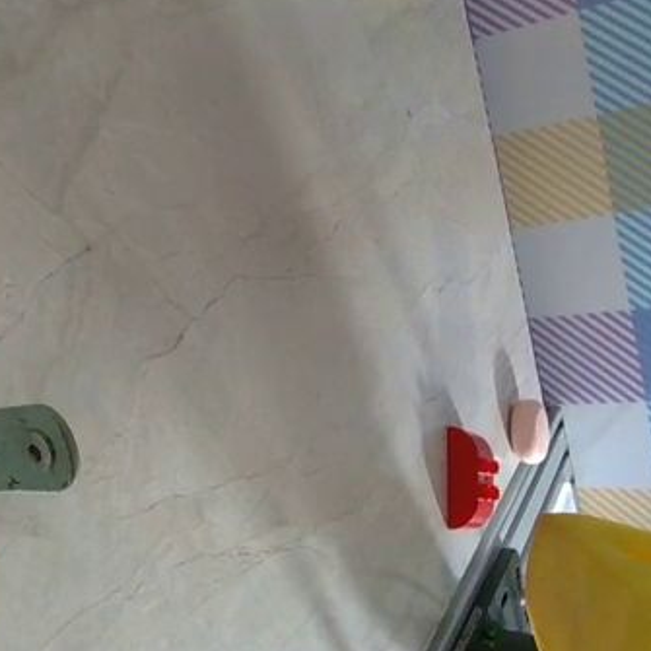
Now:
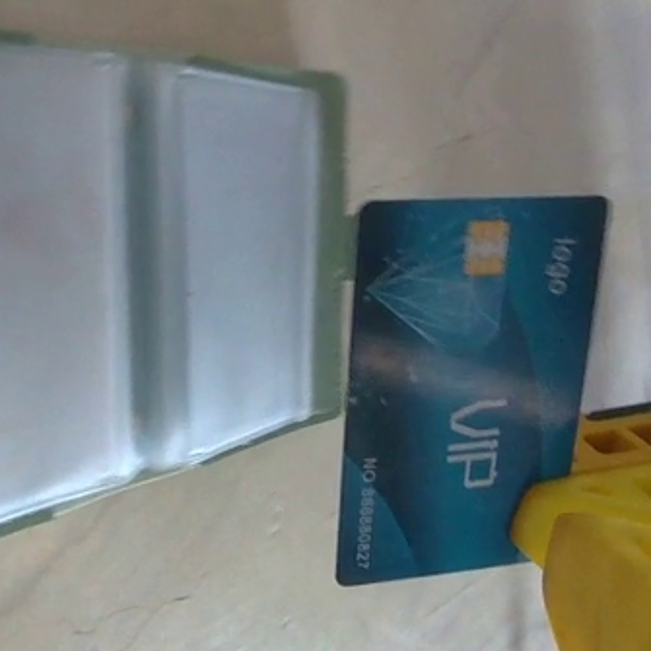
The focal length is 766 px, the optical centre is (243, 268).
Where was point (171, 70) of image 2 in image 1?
out of view
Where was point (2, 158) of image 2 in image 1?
out of view
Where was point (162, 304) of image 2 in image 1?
out of view
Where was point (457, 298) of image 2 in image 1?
out of view
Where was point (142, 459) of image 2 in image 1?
out of view
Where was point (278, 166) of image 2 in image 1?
out of view
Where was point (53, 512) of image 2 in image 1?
out of view
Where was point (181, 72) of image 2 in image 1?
out of view
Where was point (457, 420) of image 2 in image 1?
out of view
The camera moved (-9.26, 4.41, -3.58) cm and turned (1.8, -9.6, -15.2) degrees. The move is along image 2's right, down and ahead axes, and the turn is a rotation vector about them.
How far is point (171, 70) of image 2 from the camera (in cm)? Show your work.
Match in image 1: out of view, so can't triangulate
Depth: about 17.7 cm
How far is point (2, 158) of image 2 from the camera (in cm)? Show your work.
Match in image 1: out of view, so can't triangulate
Depth: about 14.6 cm
